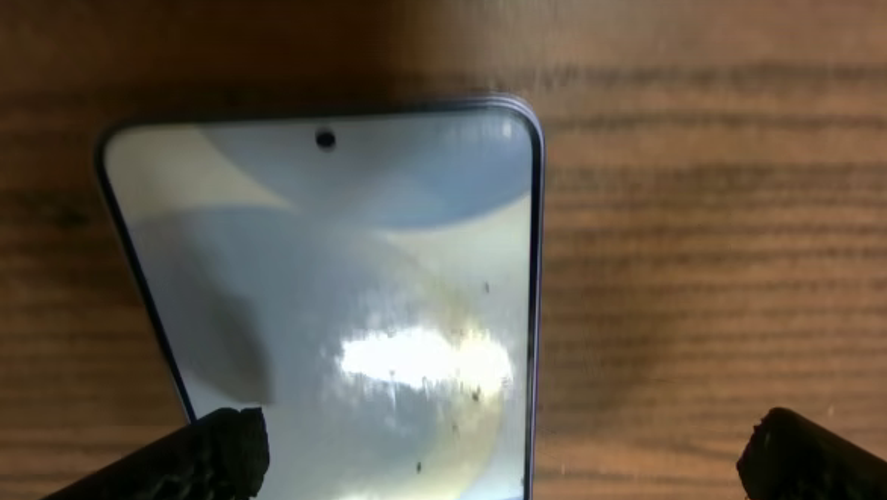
I need to know whether the phone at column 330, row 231 is less than 10 centimeters from the hand's fingertips.
=> Yes.
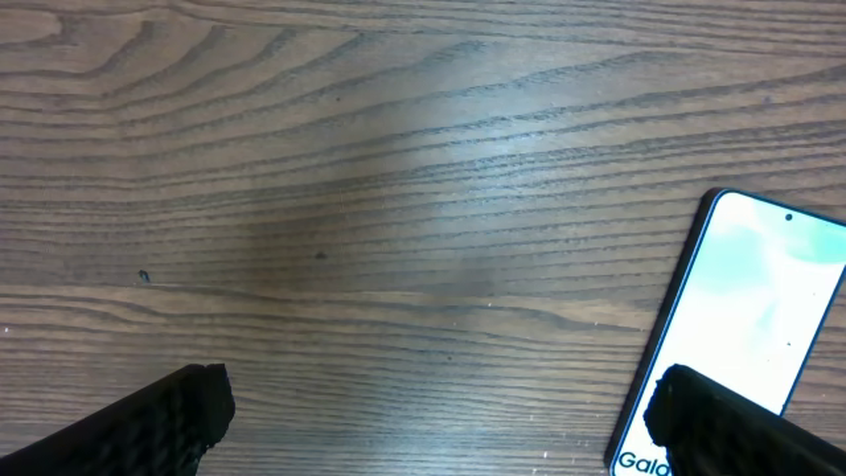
I need to know whether the phone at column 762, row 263 is less than 40 centimeters from the hand's fingertips.
=> Yes.
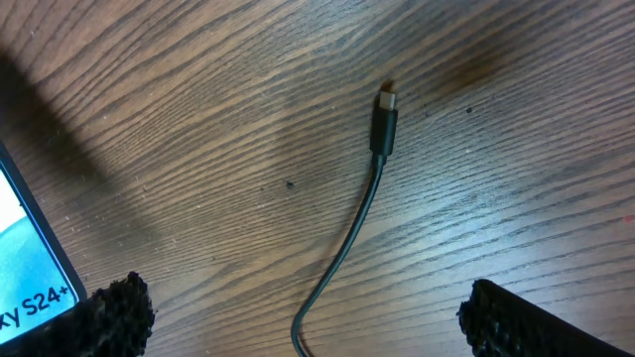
I need to know whether the phone is less than 8 centimeters from the hand's fingertips.
=> No.
